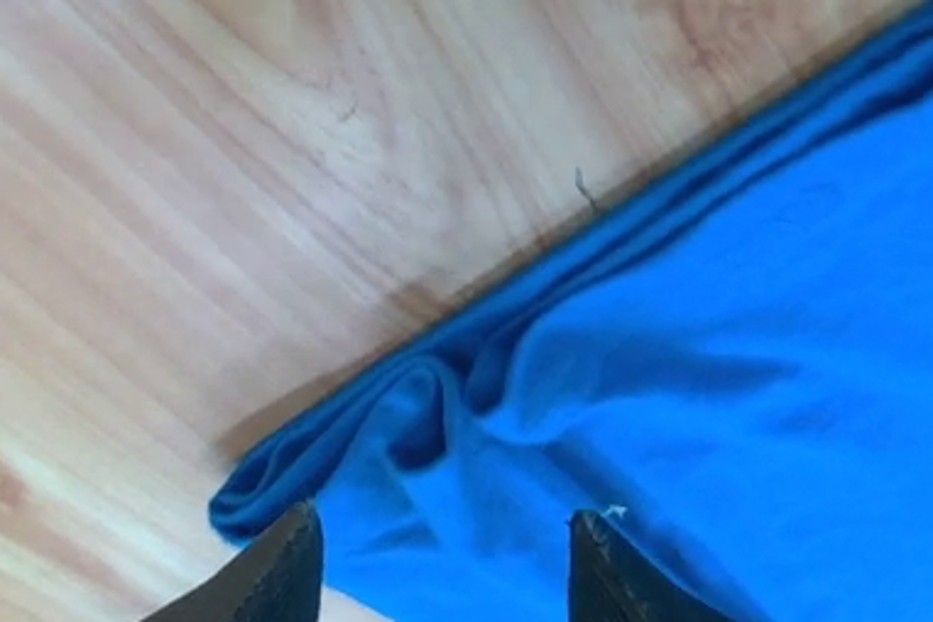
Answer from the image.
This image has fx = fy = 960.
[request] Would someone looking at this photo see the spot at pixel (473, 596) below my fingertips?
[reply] yes
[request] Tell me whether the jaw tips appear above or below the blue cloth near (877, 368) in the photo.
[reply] below
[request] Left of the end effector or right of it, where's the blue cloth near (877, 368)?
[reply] right
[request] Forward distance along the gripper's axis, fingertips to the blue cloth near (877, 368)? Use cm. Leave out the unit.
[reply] 6.4
